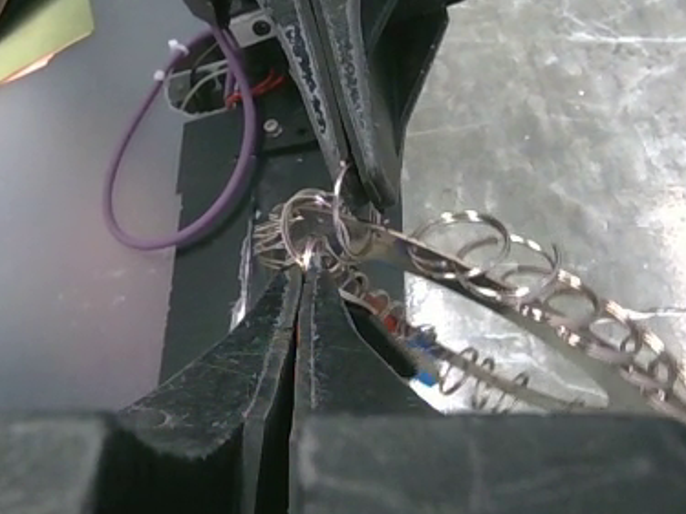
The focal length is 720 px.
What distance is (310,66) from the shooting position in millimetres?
165

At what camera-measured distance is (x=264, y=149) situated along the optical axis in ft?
1.628

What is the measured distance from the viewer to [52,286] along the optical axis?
1.693 ft

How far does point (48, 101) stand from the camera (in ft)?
2.029

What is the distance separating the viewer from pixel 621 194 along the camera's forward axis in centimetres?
40.3

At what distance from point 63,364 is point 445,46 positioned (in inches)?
13.34

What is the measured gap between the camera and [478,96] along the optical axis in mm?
468

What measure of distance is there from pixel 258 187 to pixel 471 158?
0.473ft

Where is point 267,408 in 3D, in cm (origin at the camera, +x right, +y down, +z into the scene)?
(-0.8, 1.6, 7.9)

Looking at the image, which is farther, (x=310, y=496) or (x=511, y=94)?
(x=511, y=94)

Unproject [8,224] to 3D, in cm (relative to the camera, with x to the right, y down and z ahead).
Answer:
(-26.7, -2.6, 56.4)

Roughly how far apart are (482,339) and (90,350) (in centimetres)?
25.6

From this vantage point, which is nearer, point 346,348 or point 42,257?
point 346,348

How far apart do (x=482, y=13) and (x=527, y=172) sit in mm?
141

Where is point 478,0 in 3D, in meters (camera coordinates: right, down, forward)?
(0.097, -0.184, 0.505)

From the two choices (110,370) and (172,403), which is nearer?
(172,403)

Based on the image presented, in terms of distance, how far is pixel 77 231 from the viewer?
0.532m

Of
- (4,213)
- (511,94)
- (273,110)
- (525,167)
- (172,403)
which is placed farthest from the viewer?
(4,213)

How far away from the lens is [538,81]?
1.498ft

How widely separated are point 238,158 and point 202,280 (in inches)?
3.69

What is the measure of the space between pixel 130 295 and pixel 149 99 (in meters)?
0.172

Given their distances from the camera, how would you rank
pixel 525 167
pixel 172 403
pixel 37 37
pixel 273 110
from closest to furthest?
pixel 172 403 → pixel 525 167 → pixel 273 110 → pixel 37 37

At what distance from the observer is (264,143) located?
1.636 feet
